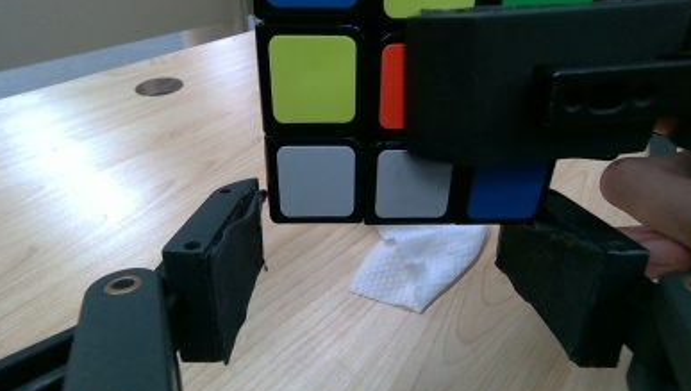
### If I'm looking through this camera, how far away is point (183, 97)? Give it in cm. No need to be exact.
about 40 centimeters

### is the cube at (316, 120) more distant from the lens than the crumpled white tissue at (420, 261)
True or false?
false

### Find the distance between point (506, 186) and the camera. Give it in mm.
about 78 millimeters

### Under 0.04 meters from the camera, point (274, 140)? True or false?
false

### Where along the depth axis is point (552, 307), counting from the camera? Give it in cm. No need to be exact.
about 8 centimeters

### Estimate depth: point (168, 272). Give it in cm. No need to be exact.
about 7 centimeters

